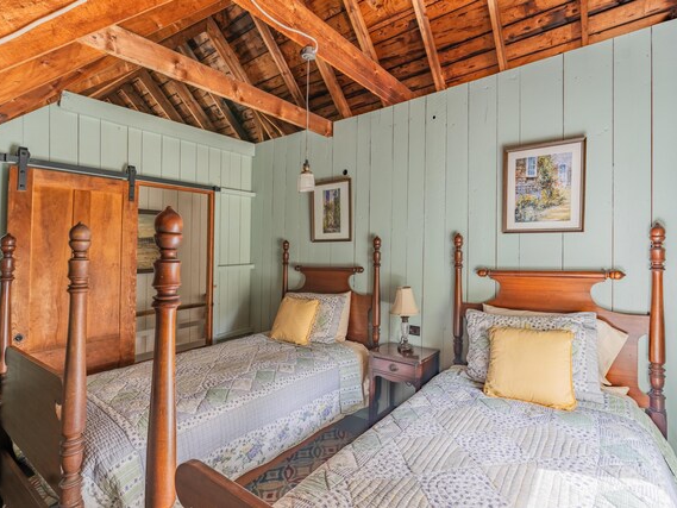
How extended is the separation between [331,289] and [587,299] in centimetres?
206

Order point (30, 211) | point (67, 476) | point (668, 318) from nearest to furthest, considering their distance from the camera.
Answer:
point (67, 476)
point (668, 318)
point (30, 211)

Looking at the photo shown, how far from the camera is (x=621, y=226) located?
2.07 m

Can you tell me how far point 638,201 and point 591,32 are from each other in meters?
1.17

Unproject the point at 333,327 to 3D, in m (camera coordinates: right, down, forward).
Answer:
(-0.04, 0.63, 3.06)

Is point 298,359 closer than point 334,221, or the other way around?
point 298,359

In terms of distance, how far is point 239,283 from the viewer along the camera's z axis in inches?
163

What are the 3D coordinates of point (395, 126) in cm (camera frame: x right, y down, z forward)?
(50, -110, 305)

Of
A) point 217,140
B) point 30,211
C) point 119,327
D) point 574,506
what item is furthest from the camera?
point 217,140

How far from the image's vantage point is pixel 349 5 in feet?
8.77

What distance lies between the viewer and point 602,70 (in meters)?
2.14

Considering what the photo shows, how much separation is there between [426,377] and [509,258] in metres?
1.04

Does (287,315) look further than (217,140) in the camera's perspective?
No

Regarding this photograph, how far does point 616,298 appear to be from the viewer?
206cm

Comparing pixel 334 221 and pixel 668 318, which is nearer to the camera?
pixel 668 318

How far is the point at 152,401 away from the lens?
0.78 meters

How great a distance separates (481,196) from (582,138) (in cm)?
70

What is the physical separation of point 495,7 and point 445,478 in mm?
2737

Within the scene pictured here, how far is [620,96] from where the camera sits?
209 cm

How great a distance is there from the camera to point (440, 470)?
1.25 meters

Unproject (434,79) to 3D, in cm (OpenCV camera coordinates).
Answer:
(76, -138, 277)

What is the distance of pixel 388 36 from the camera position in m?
2.87

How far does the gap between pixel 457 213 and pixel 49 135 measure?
10.4 ft
